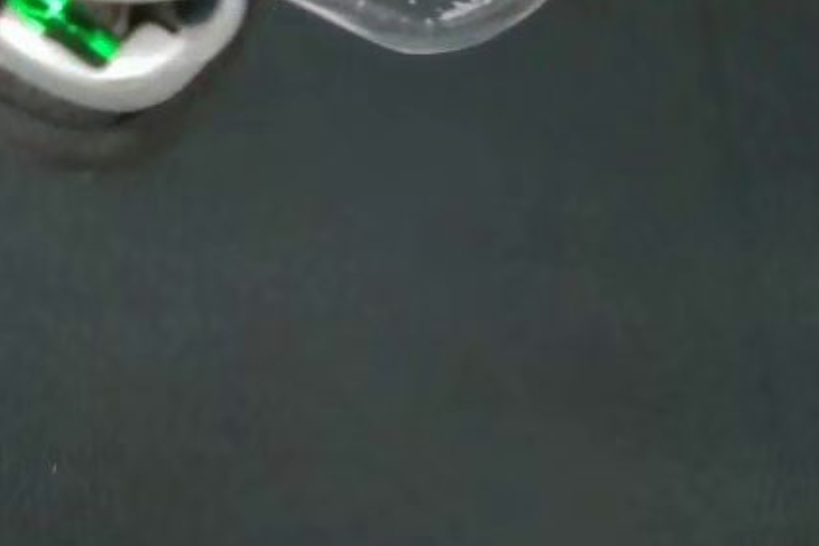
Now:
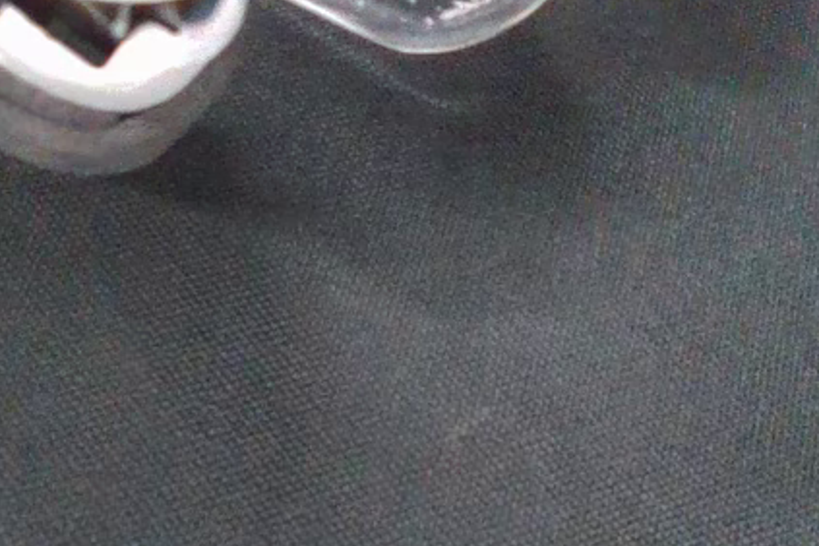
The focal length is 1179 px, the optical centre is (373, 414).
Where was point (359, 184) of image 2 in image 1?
[319, 416]
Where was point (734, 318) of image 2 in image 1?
[471, 439]
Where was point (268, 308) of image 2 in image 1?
[295, 467]
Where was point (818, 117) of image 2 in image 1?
[491, 358]
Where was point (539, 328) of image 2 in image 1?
[398, 456]
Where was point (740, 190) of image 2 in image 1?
[465, 391]
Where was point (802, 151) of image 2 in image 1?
[487, 372]
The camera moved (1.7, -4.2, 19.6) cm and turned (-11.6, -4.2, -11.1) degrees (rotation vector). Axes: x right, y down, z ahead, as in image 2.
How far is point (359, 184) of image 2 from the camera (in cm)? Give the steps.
Same point in image 1: (319, 416)
Lens distortion: small
With the camera's turn undone = (319, 416) rotated by (11.6, 4.2, 11.1) degrees = (429, 173)
Disparity in x = 429 - 359 = 70 px
Pixels from centre = 429 - 373 = 56 px
Depth = (focal length · move right - pixels from centre · move ahead) / disparity = (1179 · 1.7 - 56 · 19.6) / 70 = (2004.3 - 1097.6) / 70 = 906.7 / 70 = 13.0 cm
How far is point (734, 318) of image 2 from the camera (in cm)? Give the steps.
Same point in image 1: (471, 439)
Lens distortion: small
With the camera's turn undone = (471, 439) rotated by (11.6, 4.2, 11.1) degrees = (577, 226)
Disparity in x = 577 - 734 = -157 px
Pixels from centre = 577 - 373 = 204 px
Depth = (focal length · move right - pixels from centre · move ahead) / disparity = (1179 · 1.7 - 204 · 19.6) / (-157) = (2004.3 - 3998.4) / (-157) = -1994.1 / (-157) = 12.7 cm
